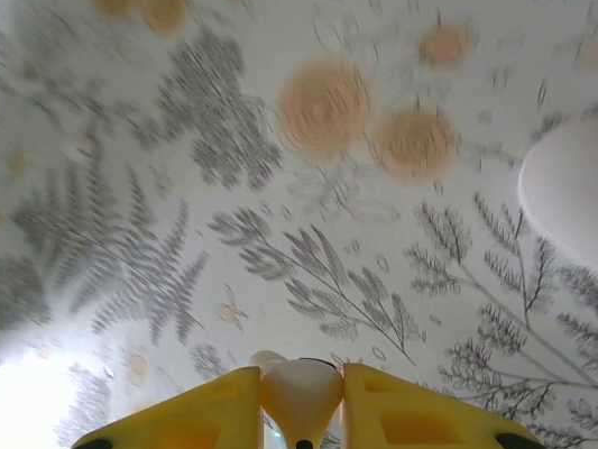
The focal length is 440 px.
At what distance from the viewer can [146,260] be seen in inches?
9.16

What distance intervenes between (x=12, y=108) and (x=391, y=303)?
26.7cm

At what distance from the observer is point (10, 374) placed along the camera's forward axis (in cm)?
28.9

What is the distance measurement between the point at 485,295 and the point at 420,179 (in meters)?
0.050

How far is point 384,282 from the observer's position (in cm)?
17.7

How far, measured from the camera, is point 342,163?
0.602 ft

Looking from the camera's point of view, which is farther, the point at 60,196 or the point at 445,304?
the point at 60,196

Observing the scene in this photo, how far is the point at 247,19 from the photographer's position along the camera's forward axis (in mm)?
202

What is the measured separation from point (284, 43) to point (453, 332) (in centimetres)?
14.1

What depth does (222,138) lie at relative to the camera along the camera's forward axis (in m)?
0.209

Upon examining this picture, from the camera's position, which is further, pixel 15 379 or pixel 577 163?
pixel 15 379

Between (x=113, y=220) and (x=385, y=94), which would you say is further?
(x=113, y=220)

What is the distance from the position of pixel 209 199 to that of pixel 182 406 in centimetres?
14.9

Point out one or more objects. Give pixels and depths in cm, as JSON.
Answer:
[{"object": "small white earbud", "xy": [295, 404], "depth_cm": 8.2}]

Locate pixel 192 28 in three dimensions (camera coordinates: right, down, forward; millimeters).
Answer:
(-53, -97, 215)

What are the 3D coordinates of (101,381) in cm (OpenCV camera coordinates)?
(-11.4, 9.0, 25.1)

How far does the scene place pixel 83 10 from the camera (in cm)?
24.9

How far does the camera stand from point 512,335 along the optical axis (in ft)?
0.517
